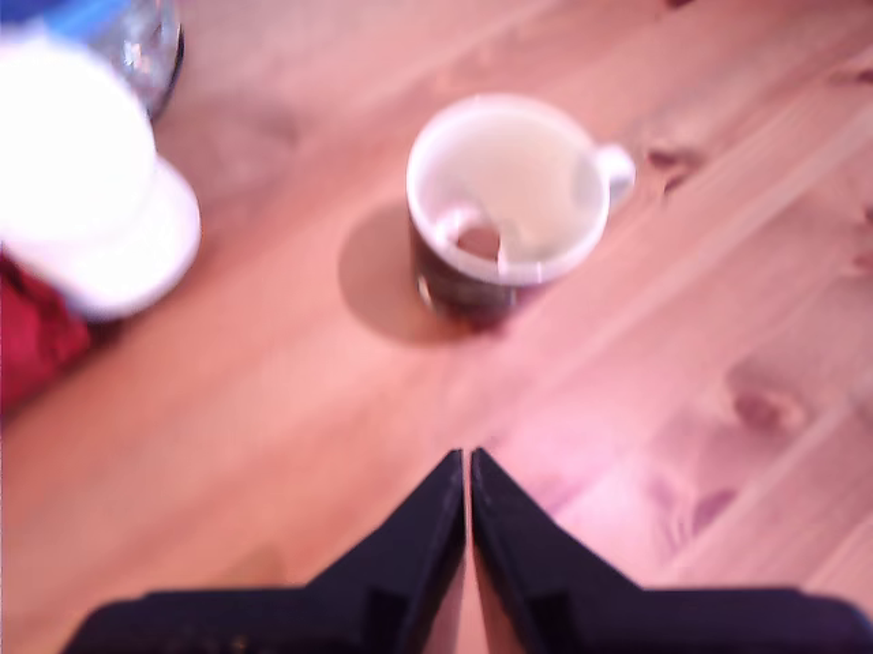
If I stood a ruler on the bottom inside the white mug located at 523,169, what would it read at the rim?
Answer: 7.3 cm
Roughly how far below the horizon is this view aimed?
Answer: 69 deg
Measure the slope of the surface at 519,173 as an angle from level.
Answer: 89 deg
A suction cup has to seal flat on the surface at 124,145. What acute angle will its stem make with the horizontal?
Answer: 17 deg
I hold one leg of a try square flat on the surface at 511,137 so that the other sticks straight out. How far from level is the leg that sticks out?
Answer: 18 deg
